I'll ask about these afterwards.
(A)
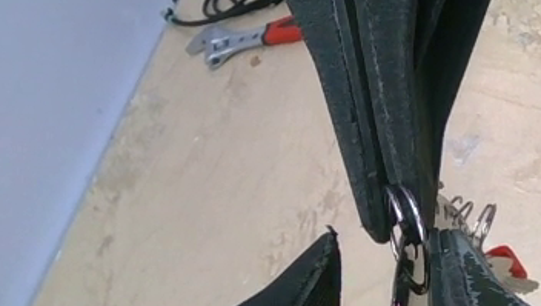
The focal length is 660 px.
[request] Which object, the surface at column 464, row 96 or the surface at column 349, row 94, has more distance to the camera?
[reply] the surface at column 464, row 96
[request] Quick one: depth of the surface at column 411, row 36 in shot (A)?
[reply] 12.6 cm
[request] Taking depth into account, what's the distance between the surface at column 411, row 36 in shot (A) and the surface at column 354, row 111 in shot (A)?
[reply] 1.9 cm
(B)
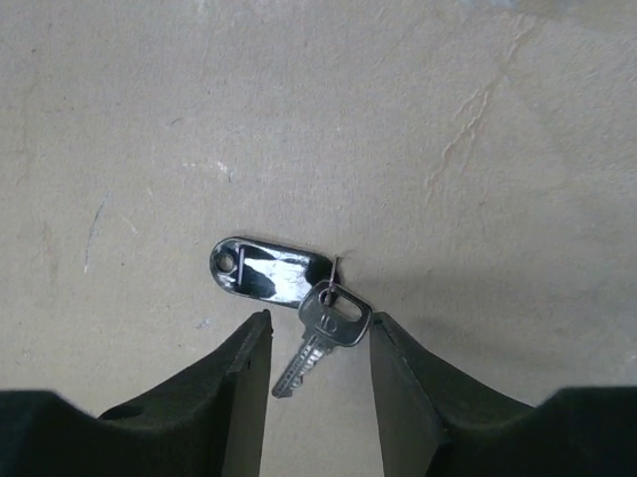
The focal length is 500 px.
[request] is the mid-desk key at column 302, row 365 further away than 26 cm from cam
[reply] nope
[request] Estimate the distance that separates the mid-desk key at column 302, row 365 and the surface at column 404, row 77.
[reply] 10.7 cm
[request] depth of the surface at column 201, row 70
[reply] 17.5 cm
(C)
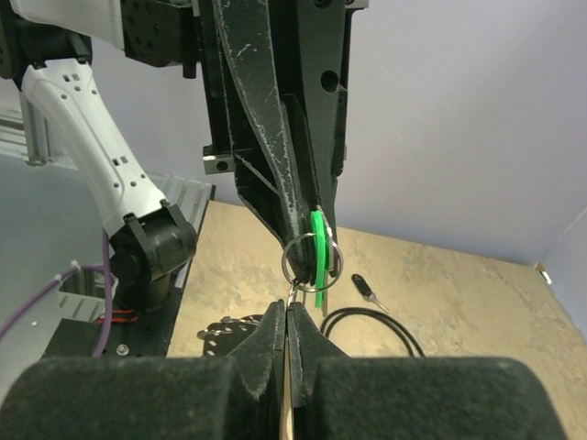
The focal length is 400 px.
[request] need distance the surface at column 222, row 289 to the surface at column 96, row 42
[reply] 43.0 cm
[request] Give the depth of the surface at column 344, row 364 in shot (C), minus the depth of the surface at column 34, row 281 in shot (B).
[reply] -17.6 cm
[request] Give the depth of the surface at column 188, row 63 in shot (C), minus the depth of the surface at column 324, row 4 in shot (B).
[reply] 11.9 cm
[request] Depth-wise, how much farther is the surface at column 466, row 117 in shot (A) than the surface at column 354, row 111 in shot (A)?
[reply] 37.9 cm
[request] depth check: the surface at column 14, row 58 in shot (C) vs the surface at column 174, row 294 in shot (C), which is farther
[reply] the surface at column 174, row 294 in shot (C)
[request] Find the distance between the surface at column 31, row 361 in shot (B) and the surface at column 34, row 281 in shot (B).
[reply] 3.7 cm
